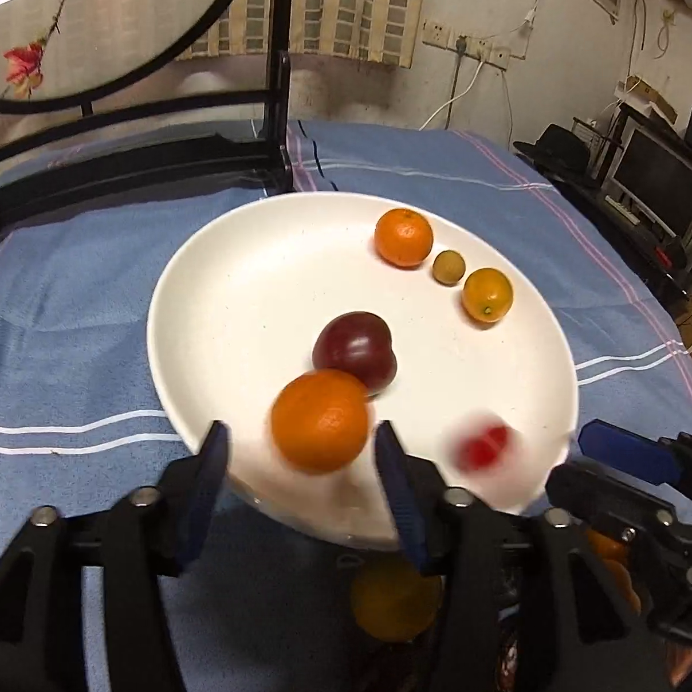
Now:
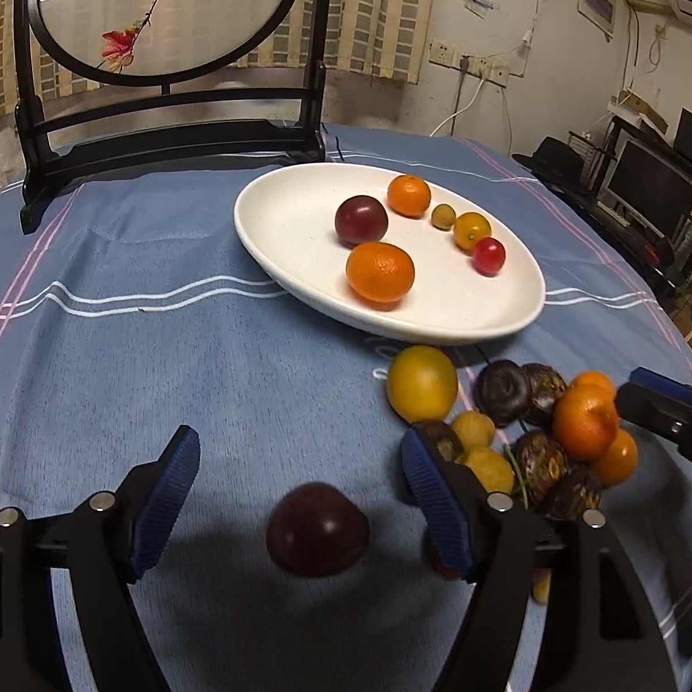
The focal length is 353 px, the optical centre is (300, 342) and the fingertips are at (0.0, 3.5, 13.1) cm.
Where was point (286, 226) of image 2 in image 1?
[231, 307]
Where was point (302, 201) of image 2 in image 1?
[258, 260]
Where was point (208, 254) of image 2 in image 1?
[130, 358]
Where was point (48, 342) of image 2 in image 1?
out of view
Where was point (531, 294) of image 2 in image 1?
[563, 392]
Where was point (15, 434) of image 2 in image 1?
out of view
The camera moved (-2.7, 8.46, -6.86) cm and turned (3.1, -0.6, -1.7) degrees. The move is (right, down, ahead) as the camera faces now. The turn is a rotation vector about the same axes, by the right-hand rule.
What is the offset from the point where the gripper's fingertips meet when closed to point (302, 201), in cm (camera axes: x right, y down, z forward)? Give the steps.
Match in image 1: (258, 260)
Lens distortion: too large to triangulate
Estimated depth ~ 31.0 cm
Right of the camera ~ 0.2 cm
Down from the camera ~ -13.2 cm
Offset = (right, down, depth) - fingertips = (0.2, -13.2, 31.0) - (0.0, 3.5, 13.1) = (0.2, -16.7, 17.9) cm
Between the fingers? no
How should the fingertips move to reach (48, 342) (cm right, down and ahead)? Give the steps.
Match in image 1: out of view, so can't triangulate
Estimated depth ~ 18.1 cm
Right of the camera ~ -15.9 cm
Down from the camera ~ 0.0 cm
Offset = (right, down, depth) - fingertips = (-15.9, 0.0, 18.1) - (0.0, 3.5, 13.1) = (-15.9, -3.5, 5.0) cm
Between the fingers? no
